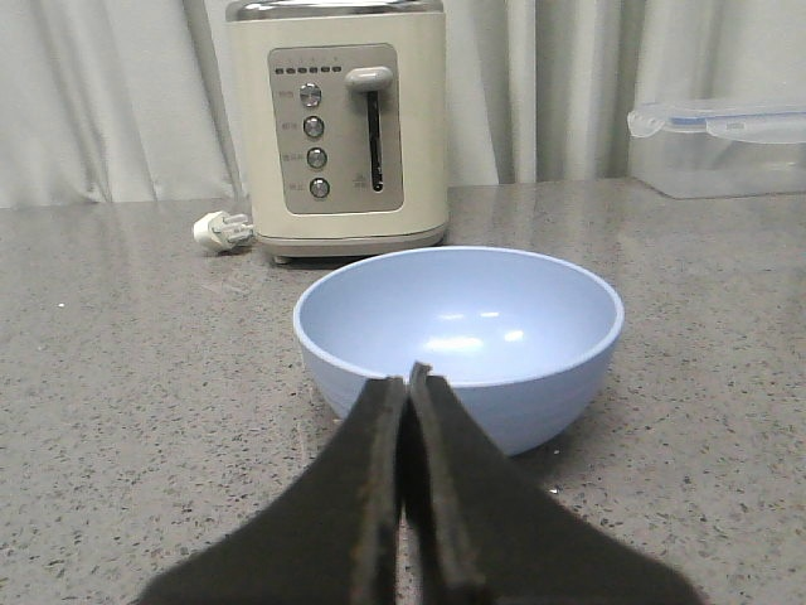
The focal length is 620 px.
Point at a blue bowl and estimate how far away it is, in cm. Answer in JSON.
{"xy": [459, 342], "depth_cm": 31.3}
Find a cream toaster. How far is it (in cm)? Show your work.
Pixel: (338, 132)
Edges: (242, 131), (444, 128)
Size in pixels = √((444 - 242)² + (131 - 128)²) = 202 px
Physical size ≈ 13.9 cm
Depth = focal length · physical size / size in pixels = 620 · 13.9 / 202 = 42.7 cm
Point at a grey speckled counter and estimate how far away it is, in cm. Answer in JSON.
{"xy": [113, 402], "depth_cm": 30.4}
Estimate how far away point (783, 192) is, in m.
0.581
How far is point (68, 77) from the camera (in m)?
0.657
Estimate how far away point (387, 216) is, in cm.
43.6
